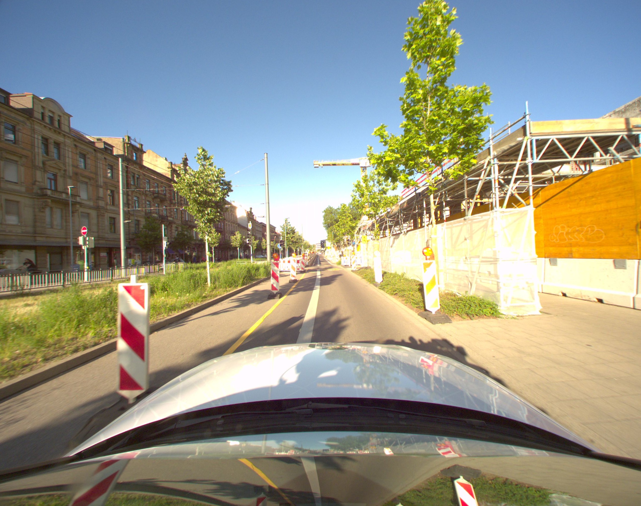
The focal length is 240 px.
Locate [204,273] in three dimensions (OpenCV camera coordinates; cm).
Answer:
(-619, 112, 1230)

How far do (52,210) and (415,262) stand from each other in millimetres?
38456

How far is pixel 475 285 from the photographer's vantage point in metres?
6.03

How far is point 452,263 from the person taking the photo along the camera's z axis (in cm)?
703

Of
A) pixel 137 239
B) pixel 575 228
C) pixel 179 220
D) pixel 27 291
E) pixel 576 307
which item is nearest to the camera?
pixel 576 307

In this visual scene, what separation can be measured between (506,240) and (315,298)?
18.0 feet

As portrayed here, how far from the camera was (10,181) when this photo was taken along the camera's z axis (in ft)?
76.5

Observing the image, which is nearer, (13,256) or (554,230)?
(554,230)

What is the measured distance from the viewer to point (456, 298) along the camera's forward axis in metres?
5.74

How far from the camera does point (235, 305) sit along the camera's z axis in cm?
704

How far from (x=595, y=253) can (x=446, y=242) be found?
3.14 metres

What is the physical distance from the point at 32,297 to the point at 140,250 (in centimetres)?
3477

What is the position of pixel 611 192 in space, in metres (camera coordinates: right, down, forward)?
(6.27, -1.28, 5.24)

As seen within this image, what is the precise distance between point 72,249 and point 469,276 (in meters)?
32.6

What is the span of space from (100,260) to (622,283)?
45310 mm

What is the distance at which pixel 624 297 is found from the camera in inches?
197

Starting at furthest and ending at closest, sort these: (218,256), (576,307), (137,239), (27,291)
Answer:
(218,256) → (137,239) → (27,291) → (576,307)

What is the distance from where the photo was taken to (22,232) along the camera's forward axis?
2391 cm

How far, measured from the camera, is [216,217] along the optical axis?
10.6 m

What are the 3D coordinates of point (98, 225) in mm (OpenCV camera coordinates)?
(-30307, -3435, 32022)

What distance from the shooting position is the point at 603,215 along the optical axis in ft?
17.8

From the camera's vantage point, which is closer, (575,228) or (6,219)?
(575,228)
